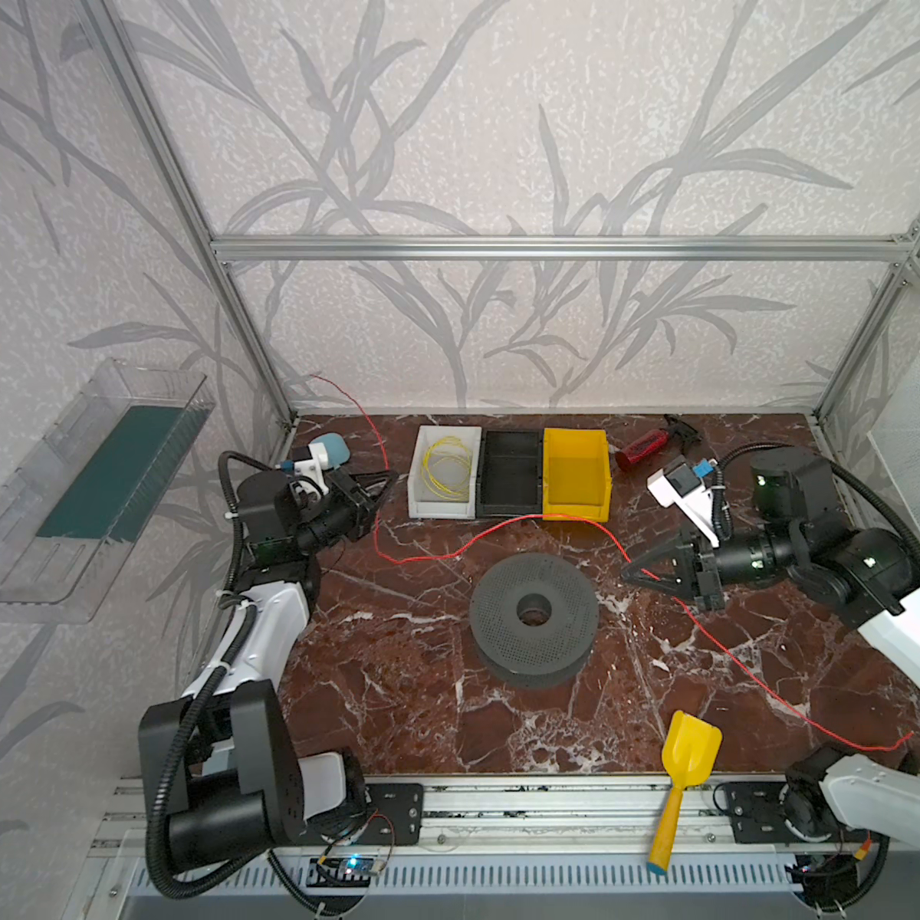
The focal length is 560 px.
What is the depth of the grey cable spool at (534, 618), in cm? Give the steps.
True size ≈ 21.0 cm
Edges: (486, 570), (582, 666)
Size in pixels = √((582 − 486)² + (666 − 570)²) = 136 px
Distance = focal length × true size ÷ size in pixels = 560 × 21.0 ÷ 136 = 86.5 cm
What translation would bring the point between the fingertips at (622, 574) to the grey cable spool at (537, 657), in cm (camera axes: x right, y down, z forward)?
-9.2, 16.1, 20.2
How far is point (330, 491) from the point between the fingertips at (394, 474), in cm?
10.3
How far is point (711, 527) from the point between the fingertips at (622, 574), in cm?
11.4
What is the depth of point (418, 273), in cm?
102.5
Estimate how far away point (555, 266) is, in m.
1.020
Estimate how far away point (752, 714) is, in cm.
84.2
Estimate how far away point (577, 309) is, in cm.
109.4
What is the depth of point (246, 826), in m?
0.415
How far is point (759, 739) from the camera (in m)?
0.819
